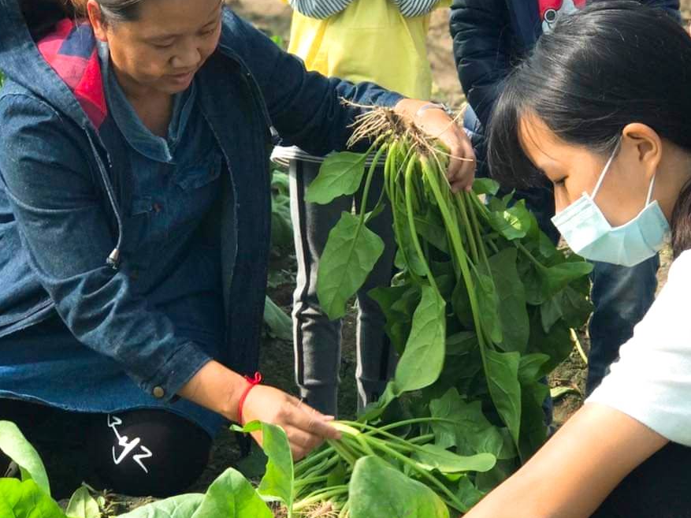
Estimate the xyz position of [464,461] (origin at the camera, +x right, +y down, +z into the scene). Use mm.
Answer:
(172, 292, 2086)

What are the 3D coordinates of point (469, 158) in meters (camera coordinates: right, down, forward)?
(0.19, -0.16, 2.27)

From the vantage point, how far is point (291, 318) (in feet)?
10.4

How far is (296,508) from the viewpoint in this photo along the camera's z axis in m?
2.26

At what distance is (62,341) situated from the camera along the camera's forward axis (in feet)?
7.89

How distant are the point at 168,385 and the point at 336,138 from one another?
0.61 metres

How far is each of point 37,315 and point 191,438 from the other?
322 mm

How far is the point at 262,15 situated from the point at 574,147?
4790 mm

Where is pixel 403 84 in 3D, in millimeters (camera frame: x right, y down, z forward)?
(113, -337, 2802)

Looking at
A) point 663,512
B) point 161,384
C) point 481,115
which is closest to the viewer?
point 663,512

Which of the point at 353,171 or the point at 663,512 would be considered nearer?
the point at 663,512

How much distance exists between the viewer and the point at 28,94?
228 cm

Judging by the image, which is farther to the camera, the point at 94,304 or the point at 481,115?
the point at 481,115

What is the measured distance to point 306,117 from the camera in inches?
98.4

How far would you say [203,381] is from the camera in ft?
6.90

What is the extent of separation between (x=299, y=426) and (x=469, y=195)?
21.6 inches

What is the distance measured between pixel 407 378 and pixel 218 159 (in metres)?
0.52

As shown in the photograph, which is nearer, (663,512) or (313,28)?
(663,512)

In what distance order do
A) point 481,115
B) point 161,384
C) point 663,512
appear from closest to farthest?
1. point 663,512
2. point 161,384
3. point 481,115

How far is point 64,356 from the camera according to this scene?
241 cm

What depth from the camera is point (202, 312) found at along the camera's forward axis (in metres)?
2.51

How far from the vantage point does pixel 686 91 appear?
172 cm

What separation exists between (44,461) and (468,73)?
1.09m
